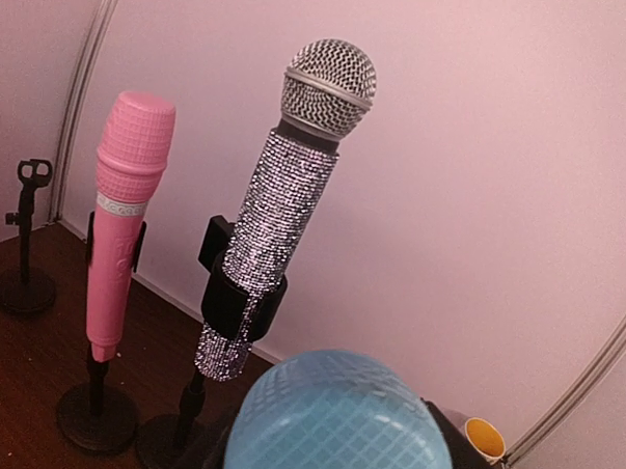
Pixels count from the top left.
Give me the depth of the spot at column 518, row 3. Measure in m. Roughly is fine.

About 0.40m

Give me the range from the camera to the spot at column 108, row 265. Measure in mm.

About 209mm

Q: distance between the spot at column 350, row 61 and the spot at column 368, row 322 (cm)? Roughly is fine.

About 50cm

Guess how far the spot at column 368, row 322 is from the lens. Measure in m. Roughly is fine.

About 0.59m

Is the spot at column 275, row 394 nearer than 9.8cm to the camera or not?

Yes

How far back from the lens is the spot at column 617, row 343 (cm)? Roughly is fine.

About 47cm

